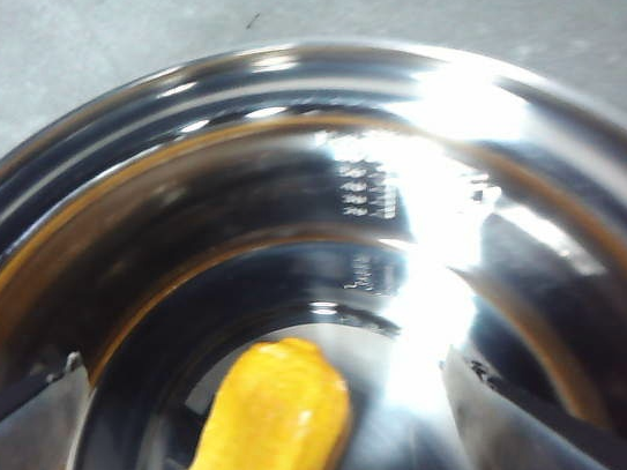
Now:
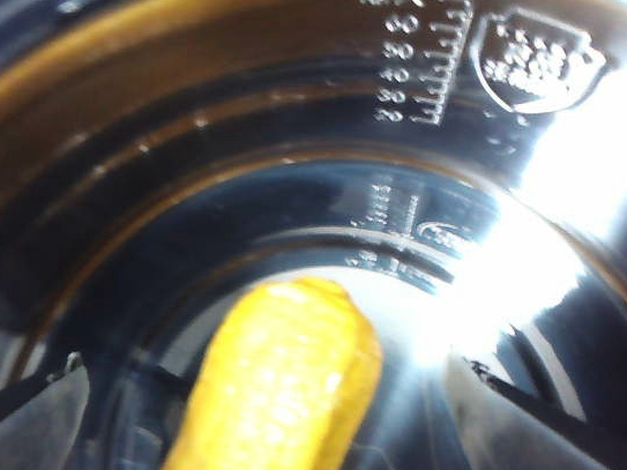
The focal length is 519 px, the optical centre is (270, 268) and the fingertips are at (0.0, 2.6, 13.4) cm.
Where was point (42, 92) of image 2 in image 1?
[94, 201]
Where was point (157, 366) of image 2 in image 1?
[183, 406]
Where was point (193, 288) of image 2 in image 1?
[211, 341]
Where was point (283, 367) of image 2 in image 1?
[268, 406]
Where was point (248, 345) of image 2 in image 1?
[244, 390]
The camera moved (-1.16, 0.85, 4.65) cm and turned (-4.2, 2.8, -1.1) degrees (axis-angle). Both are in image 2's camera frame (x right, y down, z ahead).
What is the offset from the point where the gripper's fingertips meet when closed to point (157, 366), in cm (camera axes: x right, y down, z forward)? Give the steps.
In image 1: (183, 406)
Lens distortion: small
With the camera's turn undone = (183, 406) rotated by (4.2, -2.8, 1.1) degrees = (156, 365)
Disparity in x = 156 - 157 = -1 px, too small to triangulate
Depth ~ 18.4 cm
Right of the camera = (x - centre x) * depth / focal length = (157 - 270) * 18.4 / 519 = -4.0 cm
Down from the camera = (y - centre y) * depth / focal length = (366 - 268) * 18.4 / 519 = 3.5 cm
Offset = (right, down, depth) - fingertips = (-4.0, 3.5, 18.4) - (0.0, 2.6, 13.4) = (-4.0, 0.9, 5.0) cm
If I closed now, would that point be between the fingertips? no
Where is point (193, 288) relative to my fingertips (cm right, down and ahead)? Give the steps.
In image 1: (211, 341)
Lens distortion: small, but there's too little parallax to triangulate reliably
Depth ~ 18.4 cm
Right of the camera = (x - centre x) * depth / focal length = (193 - 270) * 18.4 / 519 = -2.7 cm
Down from the camera = (y - centre y) * depth / focal length = (288 - 268) * 18.4 / 519 = 0.7 cm
Offset = (right, down, depth) - fingertips = (-2.7, 0.7, 18.4) - (0.0, 2.6, 13.4) = (-2.7, -1.9, 5.0) cm
If I closed now, would that point be between the fingertips? no
